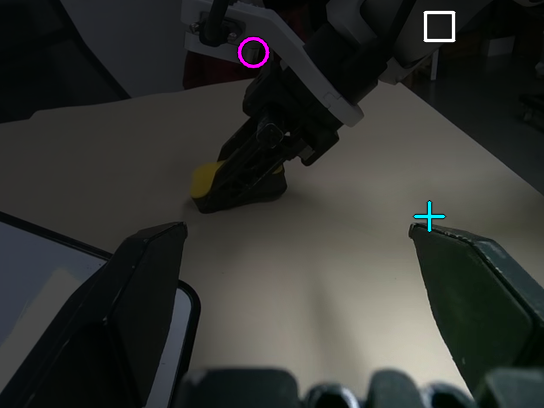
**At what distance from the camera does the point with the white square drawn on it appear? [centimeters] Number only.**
16.4

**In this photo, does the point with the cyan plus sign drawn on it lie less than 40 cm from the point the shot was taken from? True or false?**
true

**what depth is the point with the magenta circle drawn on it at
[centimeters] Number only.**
17.7

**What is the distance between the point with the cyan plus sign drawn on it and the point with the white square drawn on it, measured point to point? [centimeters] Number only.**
11.0

